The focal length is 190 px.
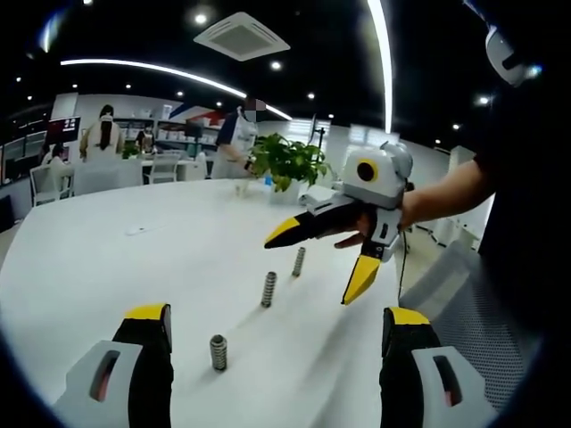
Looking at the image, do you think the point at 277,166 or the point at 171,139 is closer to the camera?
the point at 277,166

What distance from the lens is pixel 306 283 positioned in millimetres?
329

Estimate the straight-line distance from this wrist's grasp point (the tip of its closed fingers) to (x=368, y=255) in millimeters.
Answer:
112

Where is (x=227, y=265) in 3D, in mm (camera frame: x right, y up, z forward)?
(-105, -85, 342)

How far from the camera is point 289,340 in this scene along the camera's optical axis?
204 millimetres

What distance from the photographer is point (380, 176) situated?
19.4cm

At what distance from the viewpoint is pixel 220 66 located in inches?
111.26

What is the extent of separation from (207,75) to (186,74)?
2.280ft

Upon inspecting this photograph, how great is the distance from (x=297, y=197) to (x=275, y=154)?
238 millimetres

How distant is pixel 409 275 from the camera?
198.9cm

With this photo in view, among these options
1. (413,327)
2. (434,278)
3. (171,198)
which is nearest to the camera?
(413,327)

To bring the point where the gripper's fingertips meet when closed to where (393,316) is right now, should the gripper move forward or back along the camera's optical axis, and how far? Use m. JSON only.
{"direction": "back", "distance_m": 0.031}

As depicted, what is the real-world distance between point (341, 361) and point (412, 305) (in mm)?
207

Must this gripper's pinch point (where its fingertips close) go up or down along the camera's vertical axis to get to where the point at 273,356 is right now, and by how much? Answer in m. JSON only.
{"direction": "down", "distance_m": 0.097}

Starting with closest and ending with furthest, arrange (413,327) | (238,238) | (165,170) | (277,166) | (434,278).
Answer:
(413,327) → (434,278) → (238,238) → (277,166) → (165,170)

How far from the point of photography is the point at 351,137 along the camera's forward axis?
452.6 cm

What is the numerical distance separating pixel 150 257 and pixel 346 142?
523.9 cm

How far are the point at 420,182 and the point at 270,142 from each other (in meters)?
4.729

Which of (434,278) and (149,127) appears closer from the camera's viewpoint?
(434,278)

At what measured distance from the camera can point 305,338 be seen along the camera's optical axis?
210 mm

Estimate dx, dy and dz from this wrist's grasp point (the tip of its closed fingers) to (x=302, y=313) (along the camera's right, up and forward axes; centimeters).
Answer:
(2.5, -7.9, 13.9)

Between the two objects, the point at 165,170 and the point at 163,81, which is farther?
the point at 163,81

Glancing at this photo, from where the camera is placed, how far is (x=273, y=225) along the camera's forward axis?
1.960ft

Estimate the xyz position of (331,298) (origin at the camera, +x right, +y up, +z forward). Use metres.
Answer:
(0.084, -0.133, 0.298)

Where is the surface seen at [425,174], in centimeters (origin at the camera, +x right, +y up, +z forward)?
(369.2, 120.4, 375.8)

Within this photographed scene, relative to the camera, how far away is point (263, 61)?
267.3 cm

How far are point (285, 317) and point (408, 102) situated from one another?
14.158ft
